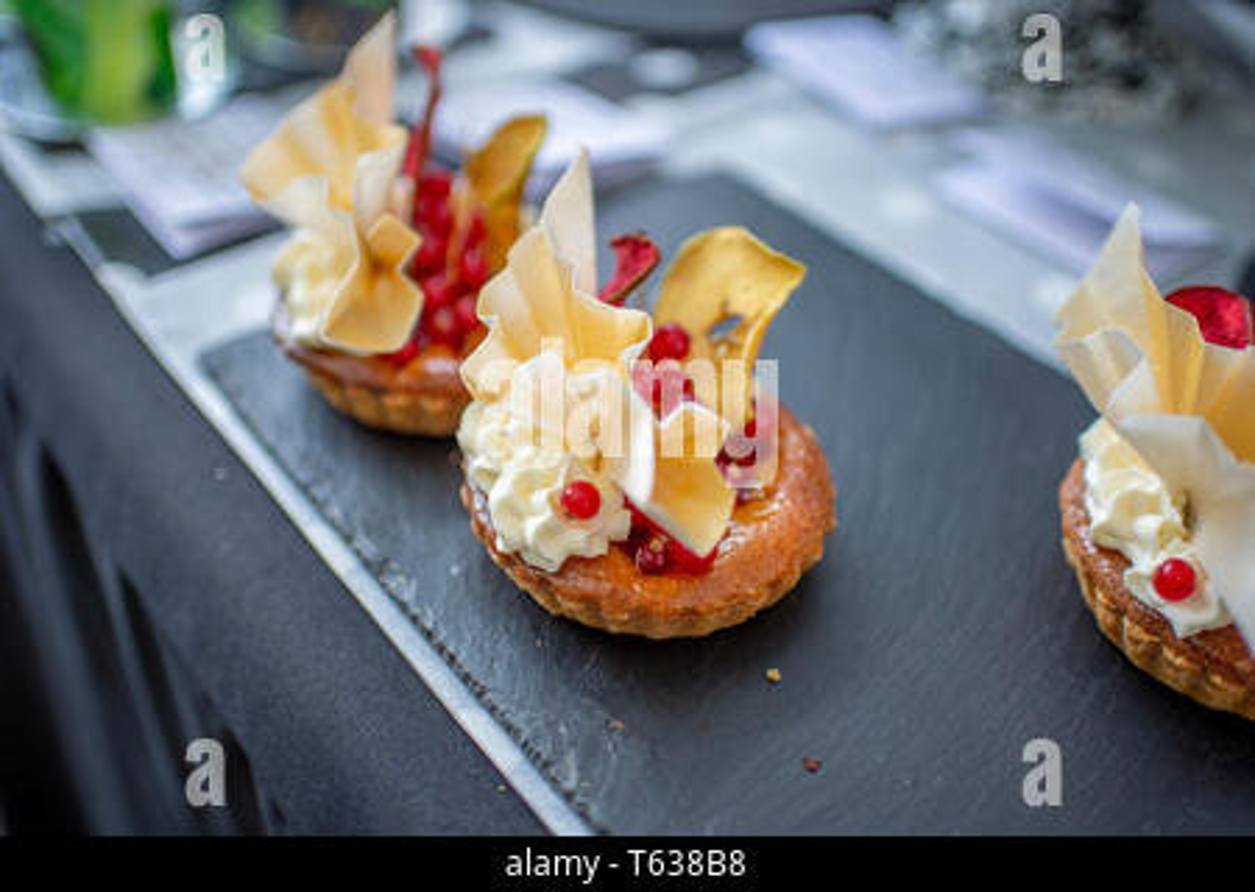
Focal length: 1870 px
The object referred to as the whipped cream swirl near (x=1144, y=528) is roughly 0.049 m long.
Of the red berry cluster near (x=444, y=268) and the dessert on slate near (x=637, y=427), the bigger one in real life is the dessert on slate.
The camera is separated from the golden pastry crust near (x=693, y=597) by 0.402 m.
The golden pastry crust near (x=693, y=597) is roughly 0.067 m across.
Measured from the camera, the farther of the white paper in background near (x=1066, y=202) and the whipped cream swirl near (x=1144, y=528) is the white paper in background.
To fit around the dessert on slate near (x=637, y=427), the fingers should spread 0.069 m.
